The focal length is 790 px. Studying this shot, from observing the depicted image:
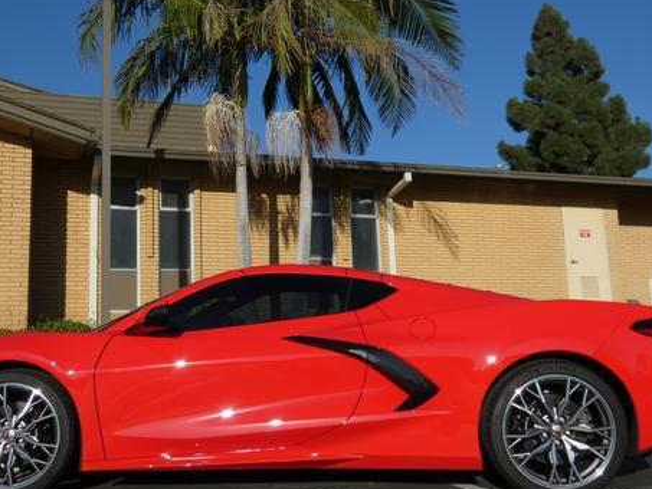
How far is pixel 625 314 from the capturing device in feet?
15.1

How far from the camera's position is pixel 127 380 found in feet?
14.0

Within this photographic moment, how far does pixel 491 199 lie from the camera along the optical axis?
16.6 metres

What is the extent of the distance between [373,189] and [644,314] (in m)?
11.3

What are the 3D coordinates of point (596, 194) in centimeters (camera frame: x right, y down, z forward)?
(592, -109, 1756)

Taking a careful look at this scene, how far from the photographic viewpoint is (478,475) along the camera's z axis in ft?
16.1

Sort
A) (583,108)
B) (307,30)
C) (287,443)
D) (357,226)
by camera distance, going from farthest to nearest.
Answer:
(583,108), (357,226), (307,30), (287,443)

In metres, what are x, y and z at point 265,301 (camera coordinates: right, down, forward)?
(-0.35, 0.33, 4.60)

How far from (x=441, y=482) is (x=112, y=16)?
9663 mm

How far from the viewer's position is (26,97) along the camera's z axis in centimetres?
1616

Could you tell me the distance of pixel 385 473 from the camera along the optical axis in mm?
4958

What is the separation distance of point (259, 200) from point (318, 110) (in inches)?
108

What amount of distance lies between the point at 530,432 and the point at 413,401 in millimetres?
641

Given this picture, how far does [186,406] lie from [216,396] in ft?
0.56

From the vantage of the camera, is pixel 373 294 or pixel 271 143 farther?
pixel 271 143

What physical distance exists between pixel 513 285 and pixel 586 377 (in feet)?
40.8

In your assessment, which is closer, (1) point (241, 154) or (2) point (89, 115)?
(1) point (241, 154)

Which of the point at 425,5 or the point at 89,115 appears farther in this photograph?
the point at 89,115

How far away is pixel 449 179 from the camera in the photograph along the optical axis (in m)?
16.2

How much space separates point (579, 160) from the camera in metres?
37.1

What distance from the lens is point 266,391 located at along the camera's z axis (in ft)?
13.9

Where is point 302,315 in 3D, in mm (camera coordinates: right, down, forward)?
(-133, 408, 4536)

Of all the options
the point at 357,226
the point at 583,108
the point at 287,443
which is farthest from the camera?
the point at 583,108
